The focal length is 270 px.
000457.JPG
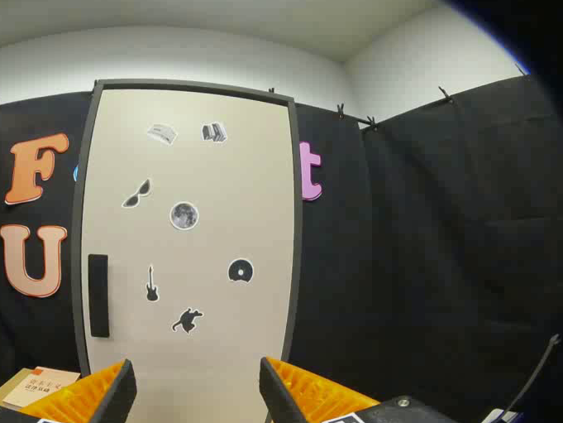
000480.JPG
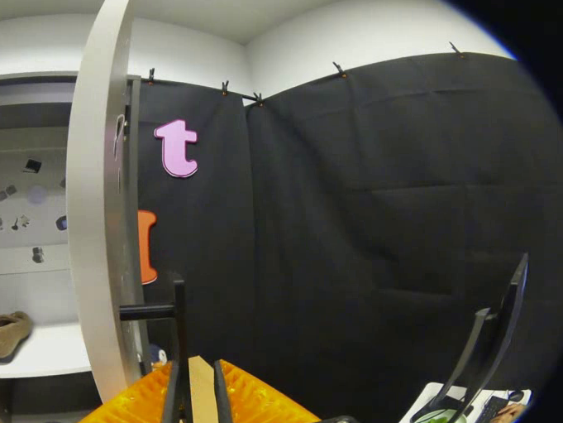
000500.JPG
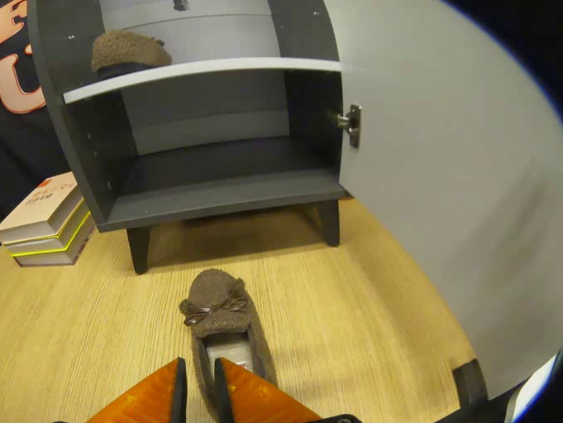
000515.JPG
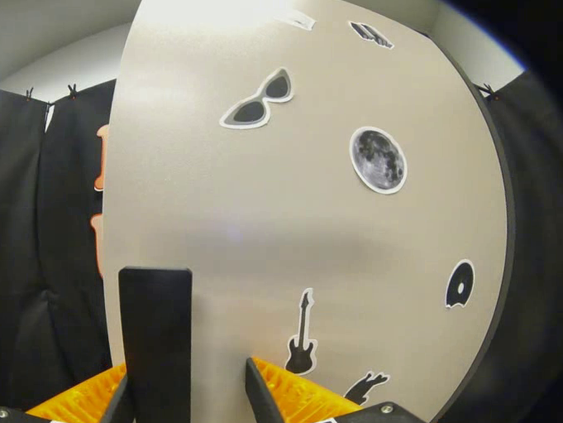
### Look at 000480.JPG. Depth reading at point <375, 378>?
Approximately 77 cm

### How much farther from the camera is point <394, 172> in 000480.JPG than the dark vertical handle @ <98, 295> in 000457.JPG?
55 cm

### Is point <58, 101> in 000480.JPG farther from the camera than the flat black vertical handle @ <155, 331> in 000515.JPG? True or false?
True

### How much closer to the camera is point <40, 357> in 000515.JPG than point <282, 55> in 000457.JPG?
75 cm

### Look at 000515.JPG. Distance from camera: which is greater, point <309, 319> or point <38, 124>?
Point <38, 124>

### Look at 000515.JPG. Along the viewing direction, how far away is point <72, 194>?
Approximately 83 cm

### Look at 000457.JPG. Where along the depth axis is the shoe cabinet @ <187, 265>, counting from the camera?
Approximately 37 cm

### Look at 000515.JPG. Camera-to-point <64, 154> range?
Approximately 86 cm

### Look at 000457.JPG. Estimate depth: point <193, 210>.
Approximately 39 cm

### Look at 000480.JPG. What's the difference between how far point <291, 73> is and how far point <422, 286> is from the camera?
Approximately 46 cm

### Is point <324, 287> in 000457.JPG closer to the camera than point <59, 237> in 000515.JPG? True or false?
False

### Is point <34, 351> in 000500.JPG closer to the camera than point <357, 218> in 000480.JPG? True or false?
True

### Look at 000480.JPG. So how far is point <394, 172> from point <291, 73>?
Approximately 78 cm

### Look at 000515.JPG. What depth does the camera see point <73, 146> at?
Approximately 86 cm

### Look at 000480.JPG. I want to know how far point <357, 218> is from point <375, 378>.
Approximately 65 cm

